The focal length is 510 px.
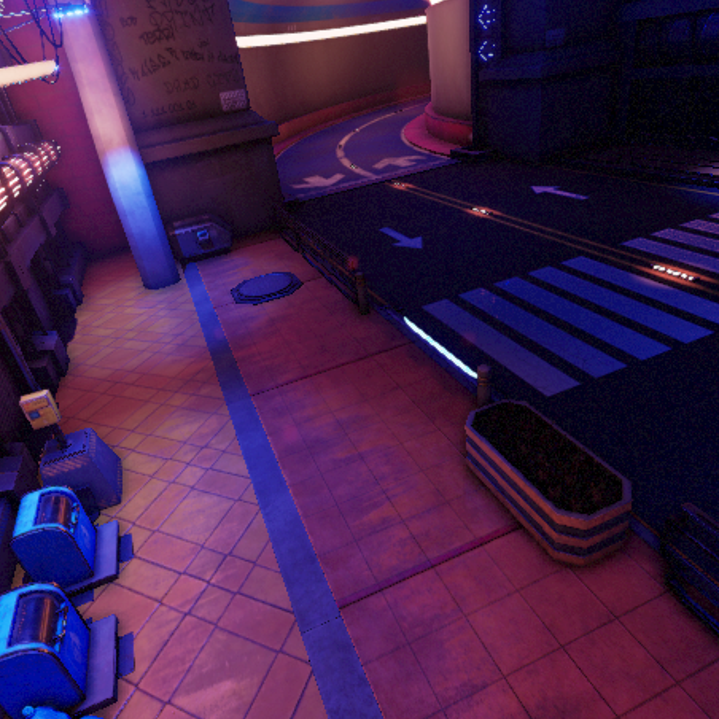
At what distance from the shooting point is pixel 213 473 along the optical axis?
8.37 m

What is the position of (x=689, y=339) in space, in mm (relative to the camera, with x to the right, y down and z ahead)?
(6335, -417, 10307)

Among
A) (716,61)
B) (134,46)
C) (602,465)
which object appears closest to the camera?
(602,465)

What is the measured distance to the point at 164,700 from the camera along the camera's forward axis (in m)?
5.46

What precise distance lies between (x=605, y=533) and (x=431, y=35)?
1392 inches

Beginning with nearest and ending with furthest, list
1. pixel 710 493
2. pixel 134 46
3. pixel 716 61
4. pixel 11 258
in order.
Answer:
1. pixel 710 493
2. pixel 11 258
3. pixel 134 46
4. pixel 716 61

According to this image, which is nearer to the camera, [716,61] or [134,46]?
[134,46]

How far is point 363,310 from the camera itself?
1254 cm

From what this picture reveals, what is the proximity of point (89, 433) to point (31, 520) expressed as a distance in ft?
6.43

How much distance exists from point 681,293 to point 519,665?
31.8ft

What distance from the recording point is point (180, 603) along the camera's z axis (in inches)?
252

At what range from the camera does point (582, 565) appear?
6173 millimetres

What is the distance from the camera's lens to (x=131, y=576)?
22.4 ft

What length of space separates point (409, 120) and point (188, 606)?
151 feet

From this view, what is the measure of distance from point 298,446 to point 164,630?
133 inches

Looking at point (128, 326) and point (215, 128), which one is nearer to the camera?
point (128, 326)

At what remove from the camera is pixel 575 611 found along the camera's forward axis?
5845mm

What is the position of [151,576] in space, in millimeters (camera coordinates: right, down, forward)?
(-2808, 2897, 6796)

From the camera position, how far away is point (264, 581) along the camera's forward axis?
6552 mm

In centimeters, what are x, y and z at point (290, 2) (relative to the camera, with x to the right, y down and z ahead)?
(-601, -3054, 4171)

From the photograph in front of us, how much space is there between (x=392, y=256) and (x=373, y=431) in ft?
28.9

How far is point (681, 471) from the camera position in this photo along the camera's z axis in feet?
24.9
